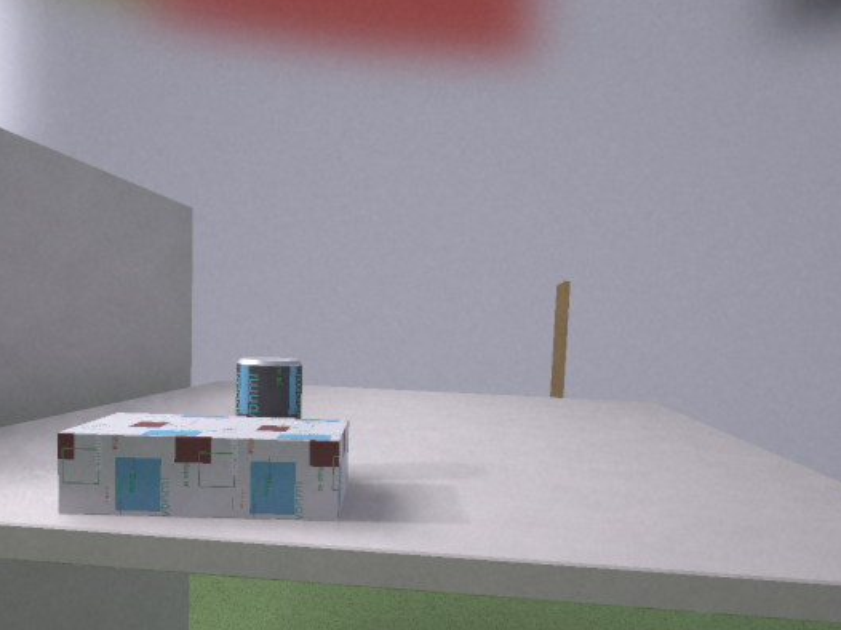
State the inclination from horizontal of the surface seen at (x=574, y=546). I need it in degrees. 0
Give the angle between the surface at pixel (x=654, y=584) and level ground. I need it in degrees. 90
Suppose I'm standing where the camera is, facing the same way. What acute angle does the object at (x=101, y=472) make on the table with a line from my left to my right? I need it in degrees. 3
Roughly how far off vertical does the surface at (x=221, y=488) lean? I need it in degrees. 0
